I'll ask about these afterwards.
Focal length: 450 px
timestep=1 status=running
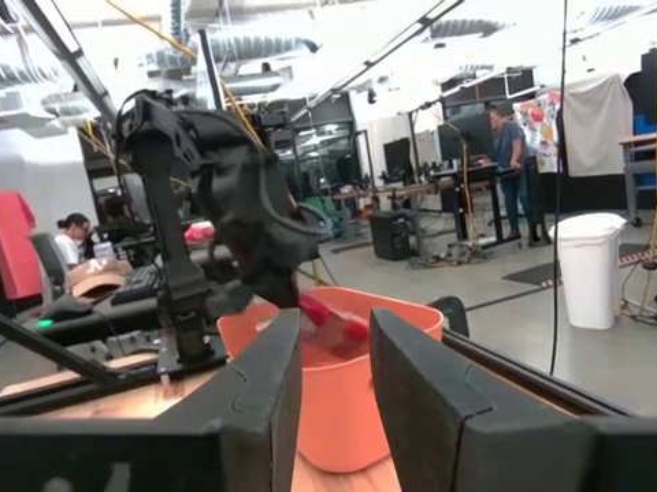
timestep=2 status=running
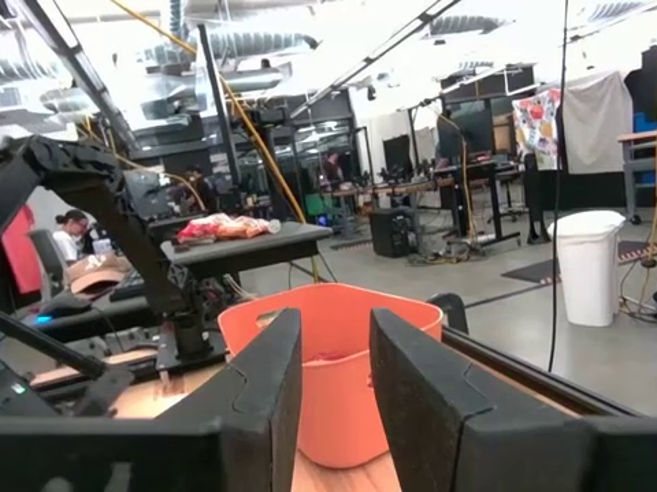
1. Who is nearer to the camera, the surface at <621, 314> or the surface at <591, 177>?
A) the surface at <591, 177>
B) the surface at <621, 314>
B
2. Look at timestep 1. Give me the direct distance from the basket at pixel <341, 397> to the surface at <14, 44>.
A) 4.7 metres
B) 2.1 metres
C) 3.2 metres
A
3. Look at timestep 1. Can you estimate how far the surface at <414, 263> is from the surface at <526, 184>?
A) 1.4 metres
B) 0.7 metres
A
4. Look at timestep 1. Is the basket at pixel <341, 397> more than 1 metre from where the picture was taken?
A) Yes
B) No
B
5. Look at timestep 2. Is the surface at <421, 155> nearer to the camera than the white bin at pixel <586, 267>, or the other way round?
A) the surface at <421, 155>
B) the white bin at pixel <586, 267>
B
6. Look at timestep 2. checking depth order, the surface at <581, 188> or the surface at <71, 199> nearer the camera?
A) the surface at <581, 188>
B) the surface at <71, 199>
B
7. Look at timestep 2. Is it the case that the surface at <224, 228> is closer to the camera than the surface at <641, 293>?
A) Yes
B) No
A
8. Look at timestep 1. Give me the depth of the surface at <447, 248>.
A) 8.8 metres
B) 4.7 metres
B
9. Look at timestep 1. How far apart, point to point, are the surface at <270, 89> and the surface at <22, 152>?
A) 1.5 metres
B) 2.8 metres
B
